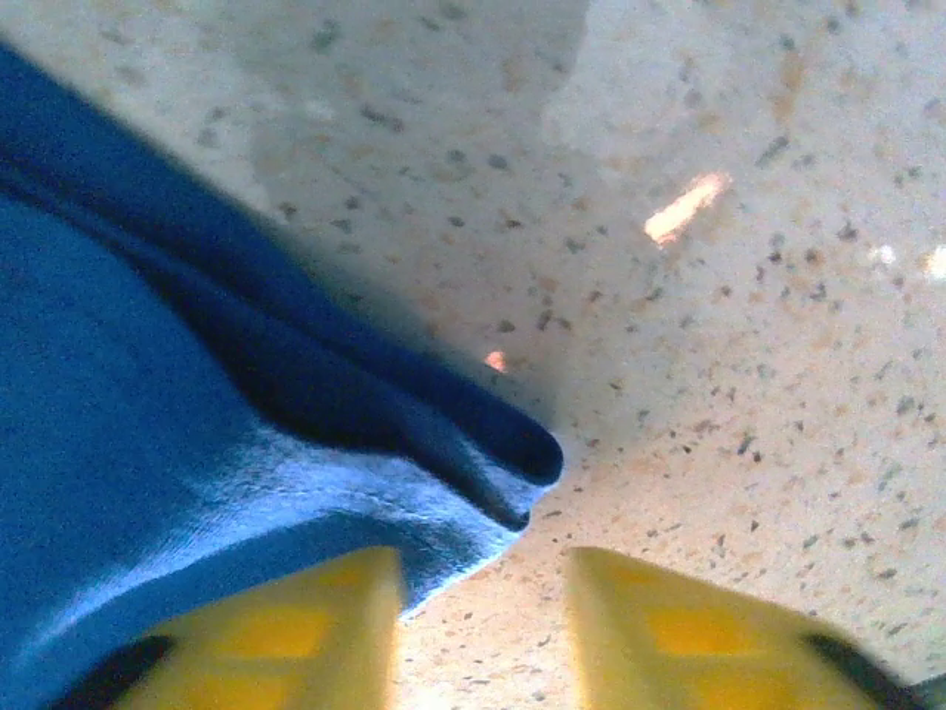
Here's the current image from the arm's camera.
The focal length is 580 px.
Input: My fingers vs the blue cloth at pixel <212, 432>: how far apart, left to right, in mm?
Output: 40 millimeters to the left.
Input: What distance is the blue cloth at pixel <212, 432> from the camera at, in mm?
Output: The camera is 86 millimeters from the blue cloth at pixel <212, 432>.
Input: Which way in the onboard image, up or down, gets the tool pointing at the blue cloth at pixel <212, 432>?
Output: That's a move up.
